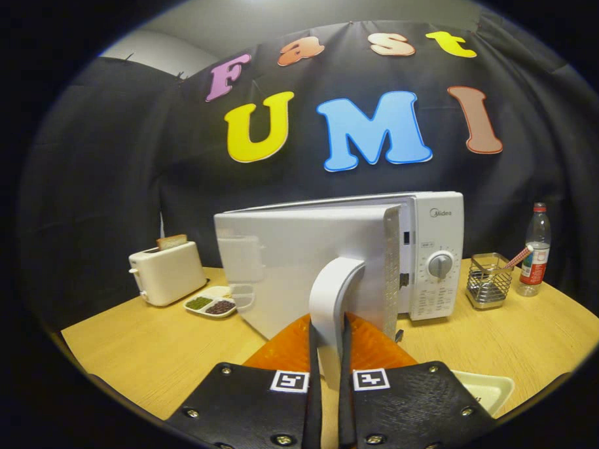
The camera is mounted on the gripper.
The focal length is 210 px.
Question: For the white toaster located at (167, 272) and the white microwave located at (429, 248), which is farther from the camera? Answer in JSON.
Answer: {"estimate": "white toaster"}

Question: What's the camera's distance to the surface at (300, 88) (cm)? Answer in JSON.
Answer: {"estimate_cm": 65.7}

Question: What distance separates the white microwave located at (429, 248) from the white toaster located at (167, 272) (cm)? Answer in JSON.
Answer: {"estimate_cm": 60.5}

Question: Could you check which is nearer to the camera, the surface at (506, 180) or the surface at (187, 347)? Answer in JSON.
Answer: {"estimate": "surface at (187, 347)"}

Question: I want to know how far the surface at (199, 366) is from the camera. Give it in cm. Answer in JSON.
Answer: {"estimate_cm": 24.0}

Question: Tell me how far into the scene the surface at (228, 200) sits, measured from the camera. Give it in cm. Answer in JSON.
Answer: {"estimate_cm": 79.6}

